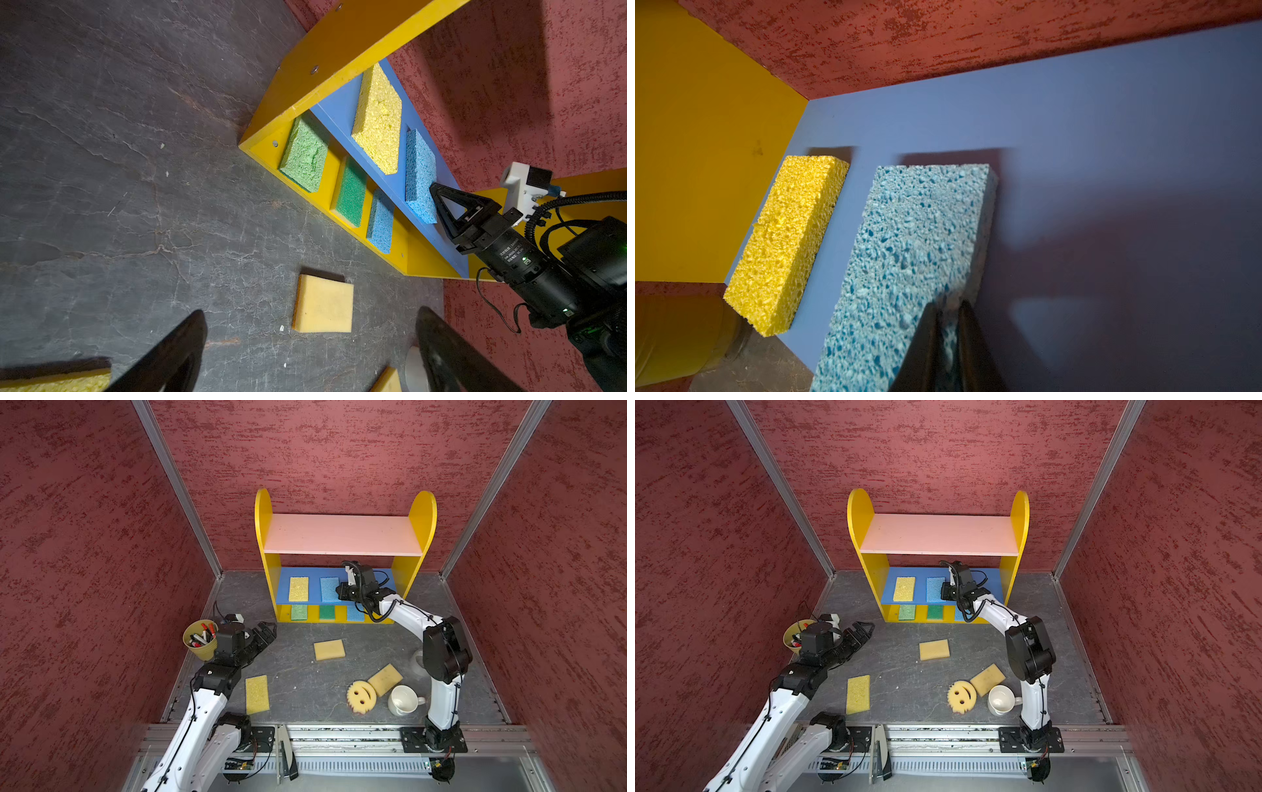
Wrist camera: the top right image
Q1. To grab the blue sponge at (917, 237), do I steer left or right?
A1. Left

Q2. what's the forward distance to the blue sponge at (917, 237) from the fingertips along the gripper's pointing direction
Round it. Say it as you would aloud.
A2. Two centimetres

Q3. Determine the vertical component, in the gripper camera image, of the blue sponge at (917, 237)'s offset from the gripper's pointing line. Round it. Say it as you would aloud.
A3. Two centimetres up

